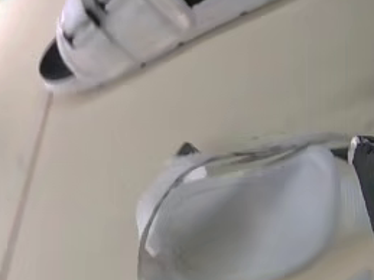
Input: Looking at this photo, what's the depth of the surface at (84, 114)?
Output: Along the camera's viewing axis, the surface at (84, 114) is 15.3 inches out.
Input: Looking at this photo, is the surface at (103, 49) farther from the camera than the surface at (283, 88)? Write 1 for yes and 0 for no.
Output: 1
Input: depth of the surface at (120, 124)
Output: The depth at the surface at (120, 124) is 14.1 inches.
Input: Which has the larger distance to the camera, the surface at (373, 87) or the surface at (248, 75)?
Output: For the surface at (373, 87) versus the surface at (248, 75), the deeper object is the surface at (248, 75).
